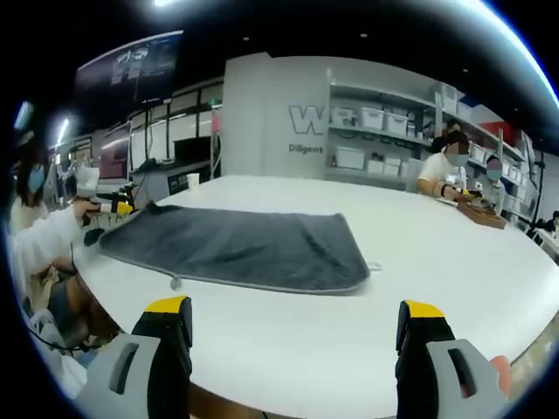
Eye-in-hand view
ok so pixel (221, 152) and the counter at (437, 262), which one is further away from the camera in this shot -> pixel (221, 152)
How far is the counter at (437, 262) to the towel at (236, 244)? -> 50.9 centimetres
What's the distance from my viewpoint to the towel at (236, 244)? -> 41.5 centimetres
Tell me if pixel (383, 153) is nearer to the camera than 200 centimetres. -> no
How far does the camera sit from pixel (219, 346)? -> 18.2 centimetres
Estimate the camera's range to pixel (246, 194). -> 83.2 centimetres
